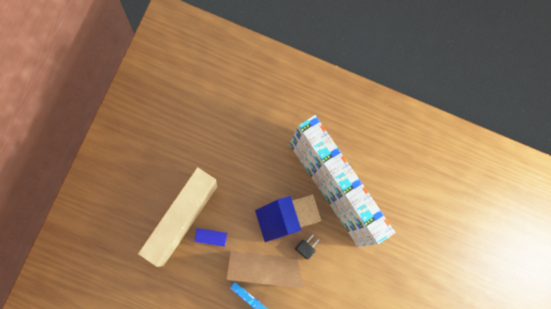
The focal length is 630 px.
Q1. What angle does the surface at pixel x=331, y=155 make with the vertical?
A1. 90°

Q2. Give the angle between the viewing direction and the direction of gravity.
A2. 11°

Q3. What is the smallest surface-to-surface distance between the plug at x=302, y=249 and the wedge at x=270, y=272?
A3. 1 cm

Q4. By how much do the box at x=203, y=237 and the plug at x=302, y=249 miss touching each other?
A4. 12 cm

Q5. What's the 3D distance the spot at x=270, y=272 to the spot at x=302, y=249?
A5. 10 cm

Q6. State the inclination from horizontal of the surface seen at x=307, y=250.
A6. 0°

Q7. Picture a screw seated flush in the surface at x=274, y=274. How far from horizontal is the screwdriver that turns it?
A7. 17°

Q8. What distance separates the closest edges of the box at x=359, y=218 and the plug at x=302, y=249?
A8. 5 cm

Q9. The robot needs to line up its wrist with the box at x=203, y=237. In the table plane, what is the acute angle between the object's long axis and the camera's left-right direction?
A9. 9°

